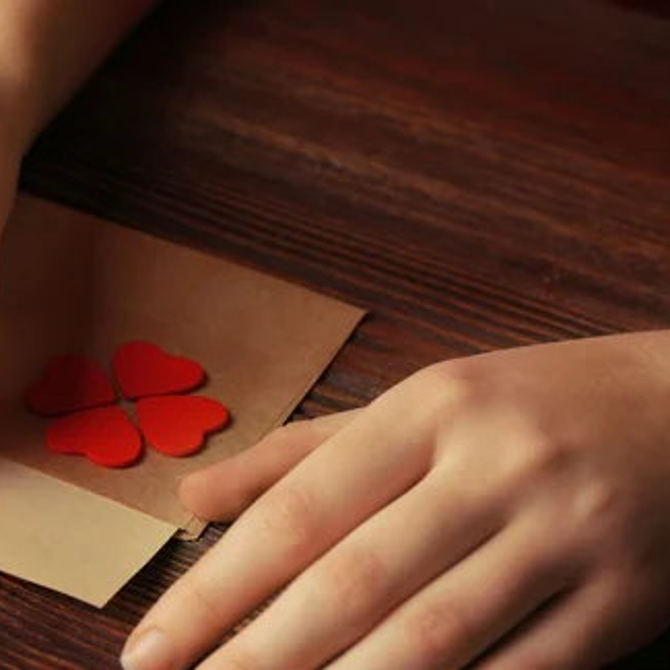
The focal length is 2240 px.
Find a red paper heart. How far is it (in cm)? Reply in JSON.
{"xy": [95, 438], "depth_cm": 54.6}
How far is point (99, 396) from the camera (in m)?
0.557
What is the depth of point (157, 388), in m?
0.559
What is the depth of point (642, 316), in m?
0.590
